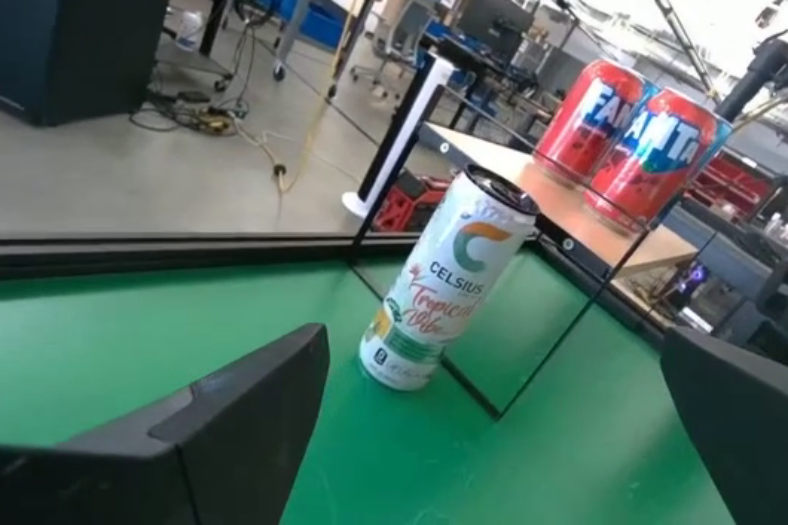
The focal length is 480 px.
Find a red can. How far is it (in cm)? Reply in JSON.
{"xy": [608, 92], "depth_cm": 45.9}
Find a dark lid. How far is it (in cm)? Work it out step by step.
Location: (489, 182)
Endpoints: (466, 168), (539, 212)
Span in pixels = sqrt((539 - 466)^2 + (212 - 168)^2) = 85 px
Actual span: about 5.3 cm
Depth = focal length * actual span / span in pixels = 480 * 5.3 / 85 = 29.9 cm
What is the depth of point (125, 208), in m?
1.73
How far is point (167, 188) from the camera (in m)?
1.98
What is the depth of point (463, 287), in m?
0.30
